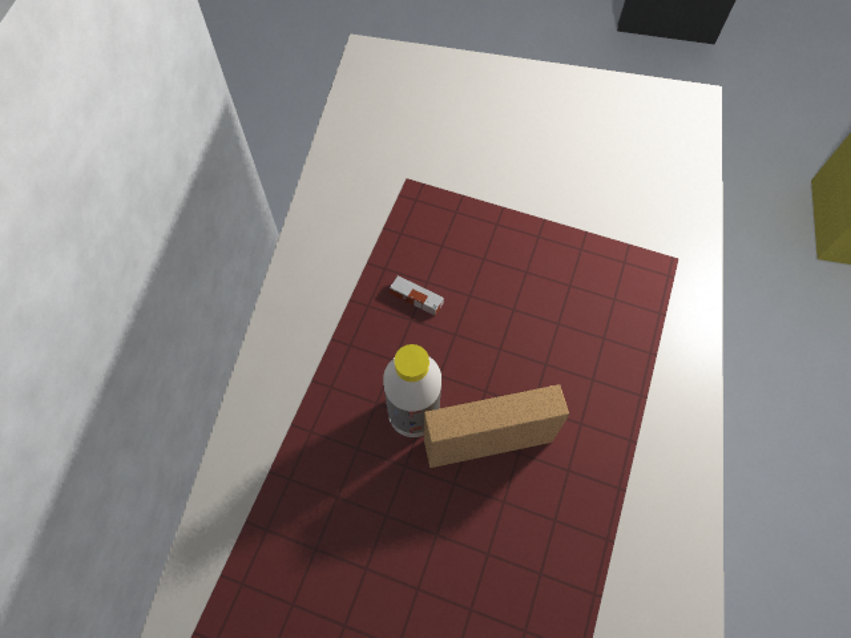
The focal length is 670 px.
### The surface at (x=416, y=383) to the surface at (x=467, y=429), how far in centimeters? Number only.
6

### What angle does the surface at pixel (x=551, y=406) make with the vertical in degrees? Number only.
90

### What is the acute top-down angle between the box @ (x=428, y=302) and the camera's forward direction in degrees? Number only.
62

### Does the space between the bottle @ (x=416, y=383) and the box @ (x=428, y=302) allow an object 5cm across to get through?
yes

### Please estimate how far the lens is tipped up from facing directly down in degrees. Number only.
26

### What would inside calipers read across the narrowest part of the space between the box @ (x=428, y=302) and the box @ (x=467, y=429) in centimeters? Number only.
14

